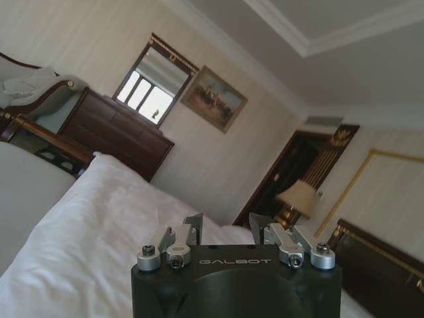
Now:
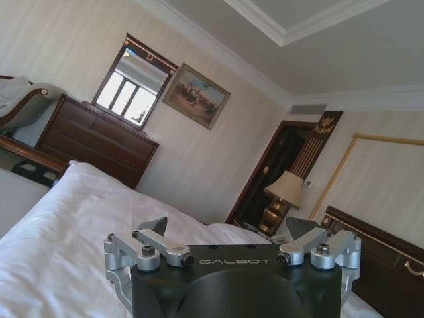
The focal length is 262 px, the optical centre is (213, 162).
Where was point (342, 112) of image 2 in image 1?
[358, 126]
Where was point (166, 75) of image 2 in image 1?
[187, 76]
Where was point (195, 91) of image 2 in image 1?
[213, 94]
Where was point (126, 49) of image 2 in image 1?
[150, 48]
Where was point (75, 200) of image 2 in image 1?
[106, 190]
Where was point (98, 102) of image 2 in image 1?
[118, 97]
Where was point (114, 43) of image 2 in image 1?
[139, 41]
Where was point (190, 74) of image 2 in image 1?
[210, 77]
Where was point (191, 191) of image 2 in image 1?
[201, 192]
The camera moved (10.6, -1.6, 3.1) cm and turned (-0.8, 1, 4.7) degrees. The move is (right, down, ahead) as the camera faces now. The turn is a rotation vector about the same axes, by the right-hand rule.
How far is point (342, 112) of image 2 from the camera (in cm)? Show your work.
In image 1: (358, 126)
Lens distortion: small
Corrected for the turn = (358, 126) rotated by (0.8, -1, -4.7) degrees = (349, 111)
Parallax in x = 349 - 342 = 7 px, too small to triangulate
Estimated depth ≈ 304.1 cm
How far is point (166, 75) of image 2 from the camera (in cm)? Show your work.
In image 1: (187, 76)
Lens distortion: small
Corrected for the turn = (187, 76) rotated by (0.8, -1, -4.7) degrees = (175, 74)
Parallax in x = 175 - 166 = 9 px, too small to triangulate
Estimated depth ≈ 345.5 cm
